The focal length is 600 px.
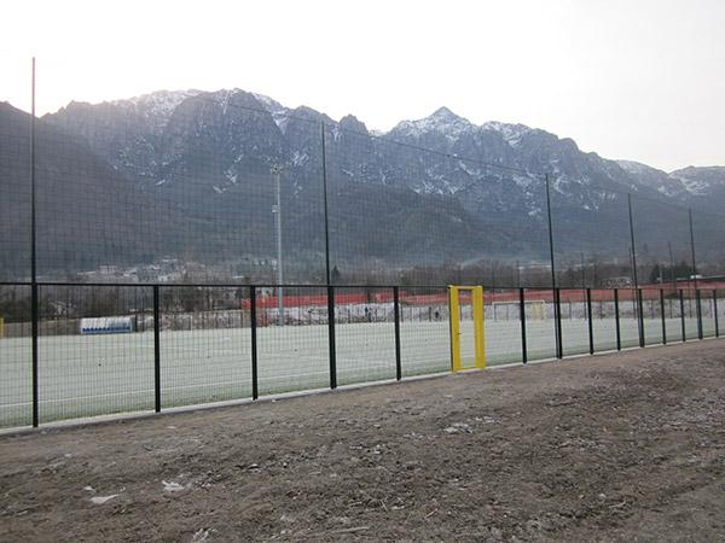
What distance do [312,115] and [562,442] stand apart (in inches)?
529

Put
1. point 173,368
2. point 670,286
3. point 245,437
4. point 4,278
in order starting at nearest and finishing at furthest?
point 245,437 → point 4,278 → point 173,368 → point 670,286

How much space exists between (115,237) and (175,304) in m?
2.44

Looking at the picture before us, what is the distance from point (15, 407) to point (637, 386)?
9982 mm

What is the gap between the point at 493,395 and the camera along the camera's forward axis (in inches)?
332

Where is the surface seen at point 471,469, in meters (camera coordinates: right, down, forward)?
(0.97, 1.76, 5.32)

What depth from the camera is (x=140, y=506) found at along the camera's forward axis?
4.52 metres

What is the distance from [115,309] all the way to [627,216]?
24.2 meters

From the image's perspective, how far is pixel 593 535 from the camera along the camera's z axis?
417 cm

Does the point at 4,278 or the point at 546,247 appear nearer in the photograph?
the point at 4,278

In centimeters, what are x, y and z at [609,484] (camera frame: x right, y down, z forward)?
(212, 183, 515)

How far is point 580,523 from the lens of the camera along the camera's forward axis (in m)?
4.37

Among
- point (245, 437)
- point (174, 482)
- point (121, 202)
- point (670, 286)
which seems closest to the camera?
point (174, 482)

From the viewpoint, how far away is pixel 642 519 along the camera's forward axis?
4.43m

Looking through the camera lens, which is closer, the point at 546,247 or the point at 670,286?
the point at 546,247

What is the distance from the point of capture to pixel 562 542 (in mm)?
4027

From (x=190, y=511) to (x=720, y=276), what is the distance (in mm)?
37677

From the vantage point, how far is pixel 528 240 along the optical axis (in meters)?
21.9

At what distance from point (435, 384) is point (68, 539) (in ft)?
22.2

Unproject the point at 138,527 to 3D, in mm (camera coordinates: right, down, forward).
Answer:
(-1548, 1774, 4152)

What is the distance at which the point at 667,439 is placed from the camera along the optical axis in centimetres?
662

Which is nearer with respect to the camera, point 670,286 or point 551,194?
point 551,194

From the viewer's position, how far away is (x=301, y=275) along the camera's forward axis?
46.8ft
